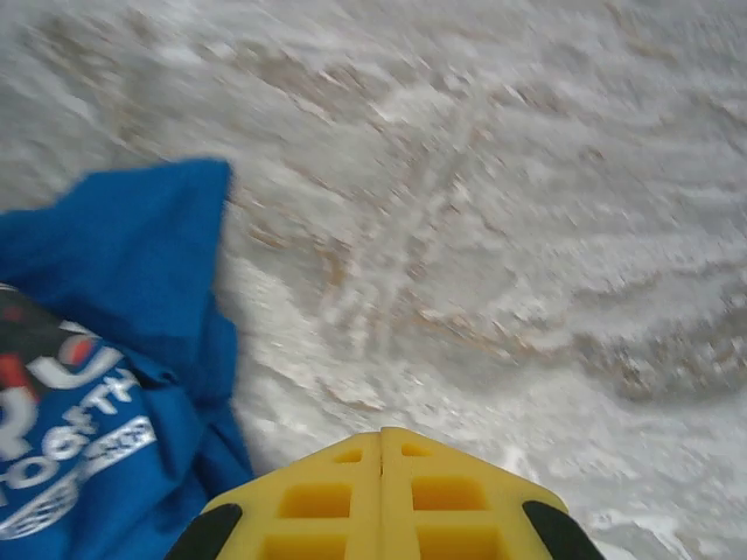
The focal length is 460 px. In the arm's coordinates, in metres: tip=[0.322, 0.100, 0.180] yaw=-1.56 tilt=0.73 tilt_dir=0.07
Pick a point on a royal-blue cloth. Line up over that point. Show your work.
Royal-blue cloth: pixel (117, 292)
Spot straight below the gripper: (396, 427)
Gap right in the image ≈ -0.156 m
Gap up in the image ≈ 0.077 m
Image right, in the arm's axes = (cos(yaw), sin(yaw)) = (cos(-1.56), sin(-1.56)) = (0.011, -1.000)
Image up, in the arm's axes = (-sin(yaw), cos(yaw)) = (1.000, 0.011)
Move = gap right × image right + gap up × image up = -0.156 × (0.011, -1.000) + 0.077 × (1.000, 0.011) = (0.075, 0.157) m
New position = tip + move = (0.322, 0.100) + (0.075, 0.157) = (0.397, 0.257) m
Distance to move = √(0.075² + 0.157²) = 0.174 m
Lined up already (within 0.02 m)? 0.174 ≥ 0.02, so no
